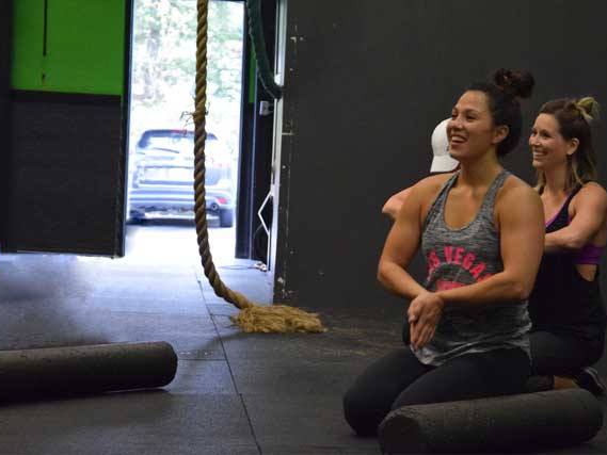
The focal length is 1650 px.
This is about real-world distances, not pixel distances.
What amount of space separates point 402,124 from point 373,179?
0.31 m

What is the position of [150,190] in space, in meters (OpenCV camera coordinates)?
(-1.65, -0.40, 17.80)

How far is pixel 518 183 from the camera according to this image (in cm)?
394

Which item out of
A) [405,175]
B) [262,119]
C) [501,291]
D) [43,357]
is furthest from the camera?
[262,119]

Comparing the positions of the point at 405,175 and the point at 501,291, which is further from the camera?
the point at 405,175

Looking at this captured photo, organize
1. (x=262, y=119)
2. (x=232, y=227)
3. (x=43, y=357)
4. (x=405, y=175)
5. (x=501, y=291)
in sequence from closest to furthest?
(x=501, y=291)
(x=43, y=357)
(x=405, y=175)
(x=262, y=119)
(x=232, y=227)

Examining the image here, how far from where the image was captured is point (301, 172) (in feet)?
26.8

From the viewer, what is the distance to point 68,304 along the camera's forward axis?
7838 millimetres

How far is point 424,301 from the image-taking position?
3.65m

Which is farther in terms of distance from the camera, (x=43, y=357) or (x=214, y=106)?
(x=214, y=106)

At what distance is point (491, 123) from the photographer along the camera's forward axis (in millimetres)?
3918

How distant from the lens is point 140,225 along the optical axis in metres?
18.0

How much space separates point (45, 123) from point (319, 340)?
6022 millimetres

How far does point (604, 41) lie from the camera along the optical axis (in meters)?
8.32

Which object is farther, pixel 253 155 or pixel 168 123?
pixel 168 123

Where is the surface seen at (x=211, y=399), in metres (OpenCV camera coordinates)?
(-0.27, 0.50, 4.81)

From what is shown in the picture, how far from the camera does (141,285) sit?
9.27m

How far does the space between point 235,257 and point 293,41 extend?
16.4 feet

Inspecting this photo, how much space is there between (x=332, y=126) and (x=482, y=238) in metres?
4.34

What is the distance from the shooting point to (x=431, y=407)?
3616 millimetres

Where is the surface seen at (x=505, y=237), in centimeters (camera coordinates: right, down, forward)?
(47, 2, 385)

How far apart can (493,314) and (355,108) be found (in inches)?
171

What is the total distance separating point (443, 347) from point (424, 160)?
4.32 m
